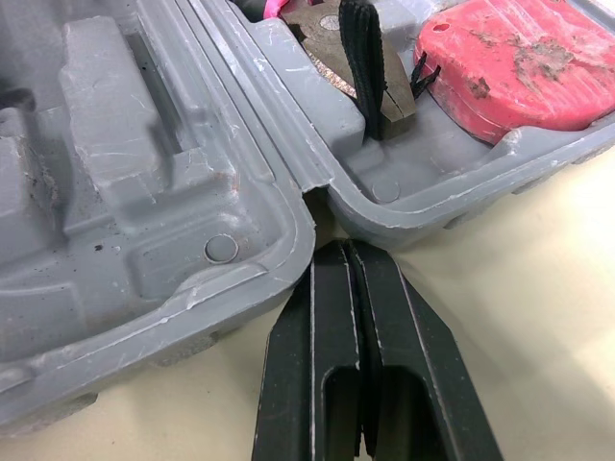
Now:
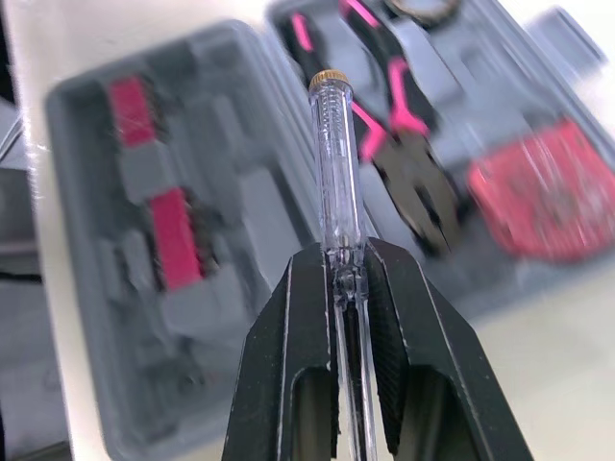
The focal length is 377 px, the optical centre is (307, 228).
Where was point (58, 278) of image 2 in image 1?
out of view
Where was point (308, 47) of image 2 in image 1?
out of view
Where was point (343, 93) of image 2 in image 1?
out of view
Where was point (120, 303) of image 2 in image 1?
out of view
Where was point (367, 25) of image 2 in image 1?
out of view
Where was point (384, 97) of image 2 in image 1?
out of view
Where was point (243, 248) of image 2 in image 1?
[59, 130]
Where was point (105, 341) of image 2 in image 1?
out of view
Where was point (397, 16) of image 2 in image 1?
out of view
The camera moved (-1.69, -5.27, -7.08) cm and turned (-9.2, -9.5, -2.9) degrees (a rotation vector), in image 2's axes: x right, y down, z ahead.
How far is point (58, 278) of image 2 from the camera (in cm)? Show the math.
Match in image 1: out of view, so can't triangulate
Depth by eye: about 18.5 cm
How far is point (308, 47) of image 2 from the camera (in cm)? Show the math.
Match in image 1: out of view, so can't triangulate
Depth by eye: about 20.1 cm
